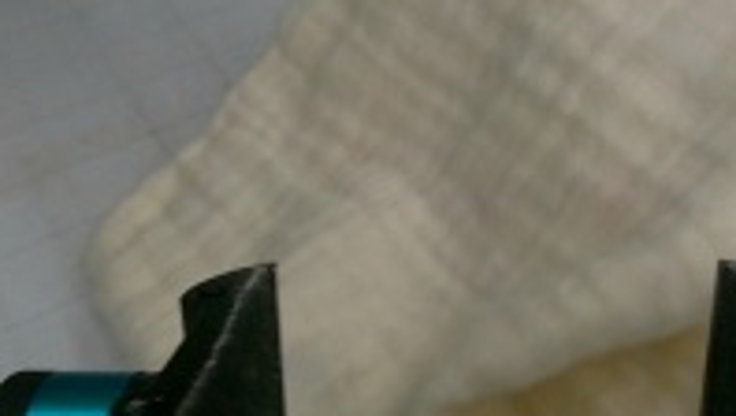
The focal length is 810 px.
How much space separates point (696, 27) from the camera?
0.405ft

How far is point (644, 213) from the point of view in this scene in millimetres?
114

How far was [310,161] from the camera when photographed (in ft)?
0.527

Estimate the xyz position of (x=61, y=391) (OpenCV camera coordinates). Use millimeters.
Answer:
(-29, 17, 76)

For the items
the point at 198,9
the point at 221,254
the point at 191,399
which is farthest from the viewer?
the point at 198,9

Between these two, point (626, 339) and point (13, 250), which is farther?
point (13, 250)

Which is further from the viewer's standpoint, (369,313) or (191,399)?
(369,313)

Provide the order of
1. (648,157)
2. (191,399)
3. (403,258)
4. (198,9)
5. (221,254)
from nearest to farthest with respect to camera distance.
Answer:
(191,399) → (648,157) → (403,258) → (221,254) → (198,9)

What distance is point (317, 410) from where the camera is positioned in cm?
12.8

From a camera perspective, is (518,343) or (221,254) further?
(221,254)

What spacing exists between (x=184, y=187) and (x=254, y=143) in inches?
0.79

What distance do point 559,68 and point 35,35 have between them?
157 mm

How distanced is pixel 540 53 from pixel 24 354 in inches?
4.45

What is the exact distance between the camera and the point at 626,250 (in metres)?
0.106

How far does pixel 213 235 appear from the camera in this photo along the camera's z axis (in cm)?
16.6

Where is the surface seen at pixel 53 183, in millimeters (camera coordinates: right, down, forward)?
(-72, -5, 191)

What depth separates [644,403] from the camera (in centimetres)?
10.6

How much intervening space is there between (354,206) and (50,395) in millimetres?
78

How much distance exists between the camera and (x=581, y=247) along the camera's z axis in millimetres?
119

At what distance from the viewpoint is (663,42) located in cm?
12.4

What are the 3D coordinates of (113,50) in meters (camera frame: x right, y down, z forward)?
(-0.067, -0.041, 0.222)

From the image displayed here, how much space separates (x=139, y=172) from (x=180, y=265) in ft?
0.115

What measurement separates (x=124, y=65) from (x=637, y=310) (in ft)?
0.538
